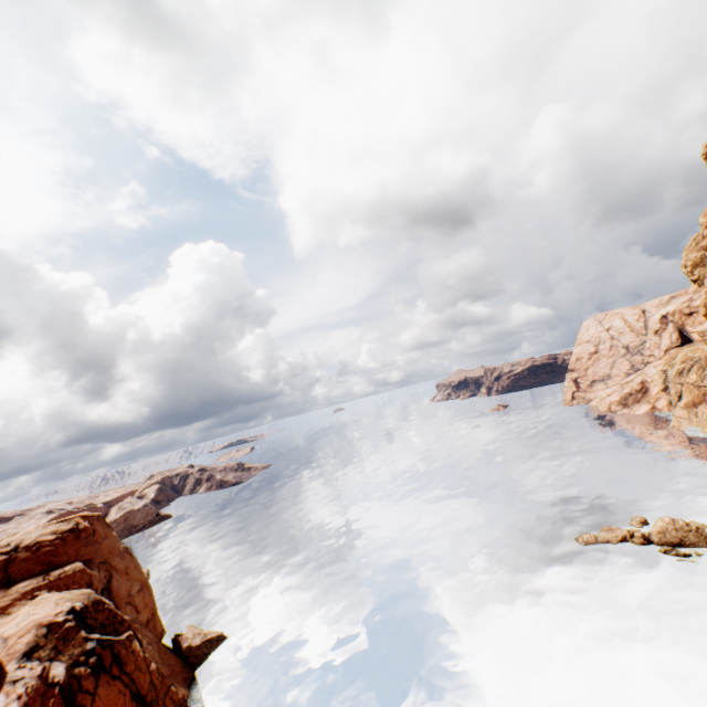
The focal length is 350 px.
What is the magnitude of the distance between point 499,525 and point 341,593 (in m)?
25.7

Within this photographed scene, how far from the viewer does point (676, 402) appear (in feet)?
254

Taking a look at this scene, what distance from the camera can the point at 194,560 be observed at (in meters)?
72.9

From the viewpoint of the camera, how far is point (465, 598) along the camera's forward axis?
40281 millimetres

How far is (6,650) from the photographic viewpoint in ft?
81.3

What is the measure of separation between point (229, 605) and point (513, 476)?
183 ft

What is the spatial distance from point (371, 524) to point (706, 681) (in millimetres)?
48293

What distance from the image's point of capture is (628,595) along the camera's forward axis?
3447 cm

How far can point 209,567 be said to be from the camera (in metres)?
67.6

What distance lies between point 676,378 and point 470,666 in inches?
3096

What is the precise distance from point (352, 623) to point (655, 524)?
37.4 metres

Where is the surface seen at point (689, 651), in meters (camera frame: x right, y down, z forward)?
(26.27, 23.25, 27.61)

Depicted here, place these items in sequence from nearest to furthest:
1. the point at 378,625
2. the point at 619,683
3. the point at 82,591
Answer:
the point at 619,683 → the point at 82,591 → the point at 378,625

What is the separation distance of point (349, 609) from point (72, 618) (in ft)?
95.9

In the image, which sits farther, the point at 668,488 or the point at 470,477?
the point at 470,477

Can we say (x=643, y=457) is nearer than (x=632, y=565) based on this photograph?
No

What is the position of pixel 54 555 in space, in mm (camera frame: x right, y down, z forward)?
(-34288, 23133, 40562)

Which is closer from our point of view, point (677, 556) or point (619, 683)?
point (619, 683)

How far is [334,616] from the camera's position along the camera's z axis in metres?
43.2

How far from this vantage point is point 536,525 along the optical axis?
169 feet

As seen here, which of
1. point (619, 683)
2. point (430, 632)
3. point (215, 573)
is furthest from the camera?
point (215, 573)

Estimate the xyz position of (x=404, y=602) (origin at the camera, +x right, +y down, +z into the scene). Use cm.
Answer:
(615, 2984, 4234)

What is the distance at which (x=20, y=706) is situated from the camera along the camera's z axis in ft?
67.2
